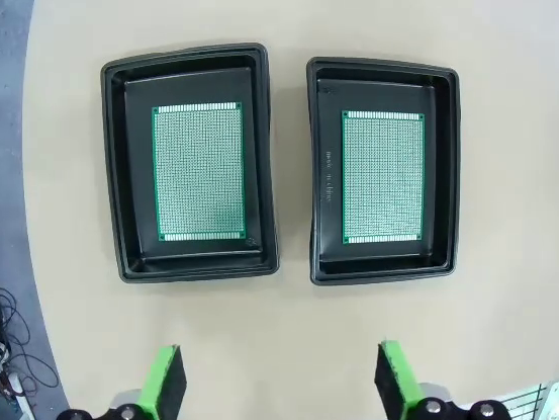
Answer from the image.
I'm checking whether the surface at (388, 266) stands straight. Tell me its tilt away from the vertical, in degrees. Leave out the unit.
14
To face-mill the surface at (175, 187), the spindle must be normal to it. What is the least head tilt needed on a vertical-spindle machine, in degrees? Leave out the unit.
0
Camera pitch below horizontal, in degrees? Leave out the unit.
81
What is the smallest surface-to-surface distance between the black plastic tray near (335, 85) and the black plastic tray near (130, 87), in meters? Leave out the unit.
0.029
